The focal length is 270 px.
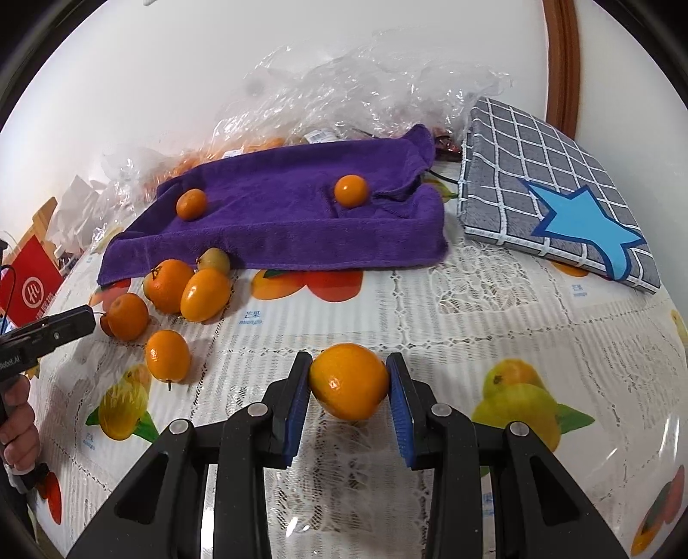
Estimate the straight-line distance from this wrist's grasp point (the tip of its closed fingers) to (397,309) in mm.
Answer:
51

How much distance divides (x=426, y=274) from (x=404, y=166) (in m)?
0.158

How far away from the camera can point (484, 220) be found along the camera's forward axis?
184 mm

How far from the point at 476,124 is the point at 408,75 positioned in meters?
0.112

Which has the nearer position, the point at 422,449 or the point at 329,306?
the point at 422,449

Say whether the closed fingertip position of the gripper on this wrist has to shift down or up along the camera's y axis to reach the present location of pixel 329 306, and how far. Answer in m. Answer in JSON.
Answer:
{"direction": "up", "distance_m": 0.028}

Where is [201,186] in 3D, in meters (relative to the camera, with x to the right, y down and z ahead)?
(-0.225, -0.162, 0.337)

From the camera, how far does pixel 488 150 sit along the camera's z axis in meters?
0.244

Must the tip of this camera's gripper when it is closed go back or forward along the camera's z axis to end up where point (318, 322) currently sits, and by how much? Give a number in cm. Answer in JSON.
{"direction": "forward", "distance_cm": 3.3}

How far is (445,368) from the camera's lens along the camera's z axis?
0.132 m

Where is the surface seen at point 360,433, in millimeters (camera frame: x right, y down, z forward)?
(6, 66, 112)

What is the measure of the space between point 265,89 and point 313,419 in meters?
0.499

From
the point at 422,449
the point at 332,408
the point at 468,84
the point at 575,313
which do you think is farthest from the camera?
the point at 468,84

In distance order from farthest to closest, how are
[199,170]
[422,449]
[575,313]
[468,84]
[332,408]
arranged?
[199,170]
[468,84]
[575,313]
[332,408]
[422,449]

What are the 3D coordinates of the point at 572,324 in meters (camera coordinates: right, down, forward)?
(0.155, 0.022, 0.135)

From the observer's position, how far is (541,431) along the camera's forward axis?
0.312 feet

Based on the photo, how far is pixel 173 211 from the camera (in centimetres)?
29.4

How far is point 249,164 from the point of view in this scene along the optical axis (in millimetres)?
336

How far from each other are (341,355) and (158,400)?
13.0 centimetres

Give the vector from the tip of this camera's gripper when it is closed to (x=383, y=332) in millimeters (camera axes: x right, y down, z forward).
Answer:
(19, -13, 23)

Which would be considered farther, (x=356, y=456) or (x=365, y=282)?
(x=365, y=282)

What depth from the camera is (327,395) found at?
99 millimetres

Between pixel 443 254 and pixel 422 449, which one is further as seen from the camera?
pixel 443 254

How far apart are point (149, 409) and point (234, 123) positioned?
469 mm

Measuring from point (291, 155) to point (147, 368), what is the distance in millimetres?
311

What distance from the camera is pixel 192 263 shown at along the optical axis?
0.669ft

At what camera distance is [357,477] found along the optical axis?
96 mm
